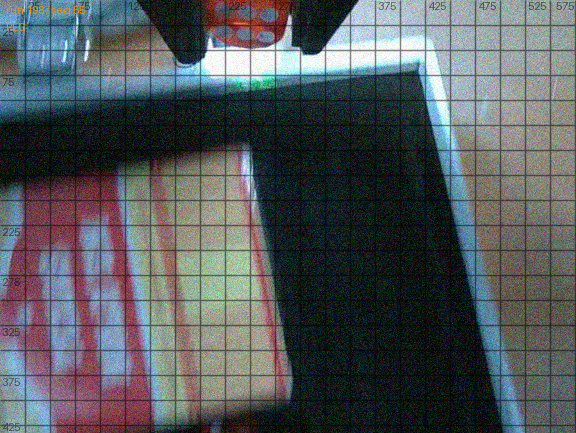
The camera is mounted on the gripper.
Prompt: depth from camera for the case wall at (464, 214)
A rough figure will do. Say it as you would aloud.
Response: one hundred thirty-one millimetres

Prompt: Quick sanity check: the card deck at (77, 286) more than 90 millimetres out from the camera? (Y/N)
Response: Y

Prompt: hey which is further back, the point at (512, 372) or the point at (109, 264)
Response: the point at (512, 372)

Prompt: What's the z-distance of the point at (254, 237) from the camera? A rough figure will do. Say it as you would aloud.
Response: one hundred twenty-six millimetres

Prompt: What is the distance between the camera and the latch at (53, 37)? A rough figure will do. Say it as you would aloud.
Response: one hundred twenty-six millimetres

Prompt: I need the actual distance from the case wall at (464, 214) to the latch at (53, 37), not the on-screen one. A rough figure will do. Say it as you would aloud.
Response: one hundred twenty-three millimetres

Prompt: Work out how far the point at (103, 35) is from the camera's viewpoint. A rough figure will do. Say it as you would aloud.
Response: one hundred forty-five millimetres

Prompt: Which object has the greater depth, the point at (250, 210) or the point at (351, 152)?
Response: the point at (351, 152)

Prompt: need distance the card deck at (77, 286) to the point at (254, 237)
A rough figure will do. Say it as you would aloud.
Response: forty-six millimetres

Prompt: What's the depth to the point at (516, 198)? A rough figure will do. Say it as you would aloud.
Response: one hundred seventy-one millimetres

